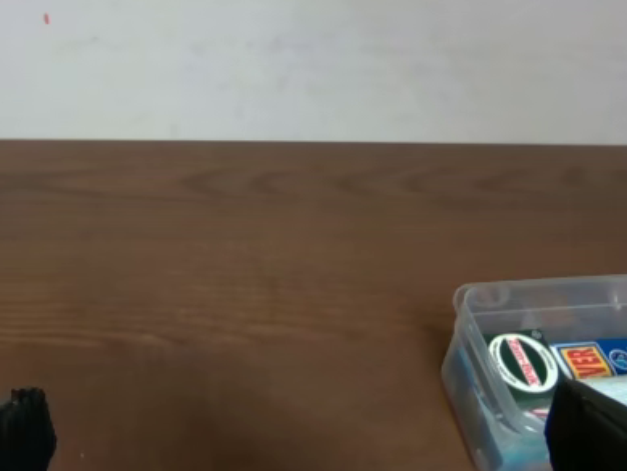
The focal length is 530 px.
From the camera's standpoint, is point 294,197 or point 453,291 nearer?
point 453,291

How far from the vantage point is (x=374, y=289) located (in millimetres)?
555

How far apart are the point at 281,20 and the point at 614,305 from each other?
478 millimetres

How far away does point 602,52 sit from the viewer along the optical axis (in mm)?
726

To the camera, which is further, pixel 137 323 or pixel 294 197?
pixel 294 197

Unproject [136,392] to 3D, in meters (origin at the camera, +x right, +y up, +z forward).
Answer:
(-0.150, -0.132, 0.436)

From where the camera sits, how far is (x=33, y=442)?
0.088 meters

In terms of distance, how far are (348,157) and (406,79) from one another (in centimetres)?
13.0

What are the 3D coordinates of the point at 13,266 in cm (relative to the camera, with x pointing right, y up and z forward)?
(-31.0, -3.3, 52.4)

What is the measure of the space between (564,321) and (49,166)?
2.015ft

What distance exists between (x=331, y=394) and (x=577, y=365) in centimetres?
21.9

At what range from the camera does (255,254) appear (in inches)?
22.63

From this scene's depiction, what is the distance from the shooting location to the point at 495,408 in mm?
383

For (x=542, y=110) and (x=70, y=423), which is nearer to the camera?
(x=70, y=423)

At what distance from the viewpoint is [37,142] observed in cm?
69.1

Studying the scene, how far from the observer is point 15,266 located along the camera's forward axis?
0.524m

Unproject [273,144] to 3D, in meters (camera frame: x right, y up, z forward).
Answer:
(-0.058, 0.129, 0.741)

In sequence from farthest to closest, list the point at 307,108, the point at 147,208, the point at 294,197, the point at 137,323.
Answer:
the point at 307,108 → the point at 294,197 → the point at 147,208 → the point at 137,323

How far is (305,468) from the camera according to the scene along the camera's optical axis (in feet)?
1.331

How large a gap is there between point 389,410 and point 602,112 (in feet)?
1.963

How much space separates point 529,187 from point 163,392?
54.6 centimetres

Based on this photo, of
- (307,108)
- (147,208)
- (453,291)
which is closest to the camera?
(453,291)

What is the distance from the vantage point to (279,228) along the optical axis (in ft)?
2.007
